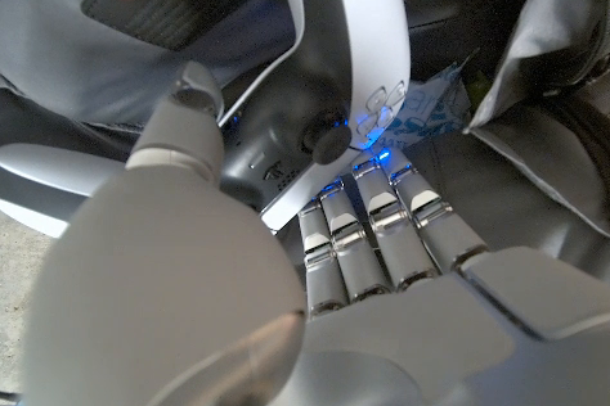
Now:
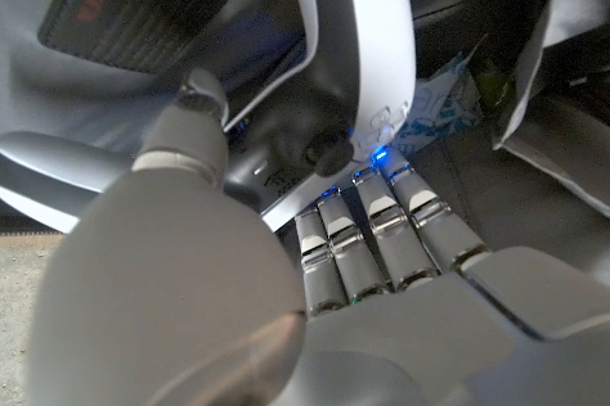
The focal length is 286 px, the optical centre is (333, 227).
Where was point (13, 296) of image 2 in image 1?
[11, 253]
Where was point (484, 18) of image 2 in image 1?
[476, 33]
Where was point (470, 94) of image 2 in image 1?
[461, 101]
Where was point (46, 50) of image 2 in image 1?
[86, 19]
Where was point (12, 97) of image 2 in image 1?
[49, 55]
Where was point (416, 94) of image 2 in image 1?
[410, 95]
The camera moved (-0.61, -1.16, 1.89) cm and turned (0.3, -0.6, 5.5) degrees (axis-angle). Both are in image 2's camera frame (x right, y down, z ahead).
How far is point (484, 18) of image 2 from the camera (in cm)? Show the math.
In image 1: (476, 33)
Lens distortion: small, but non-square pixels can throw off triangulation
Depth ≈ 18.1 cm
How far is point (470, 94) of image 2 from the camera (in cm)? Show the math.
In image 1: (461, 101)
Lens distortion: small, but non-square pixels can throw off triangulation
Depth ≈ 22.2 cm
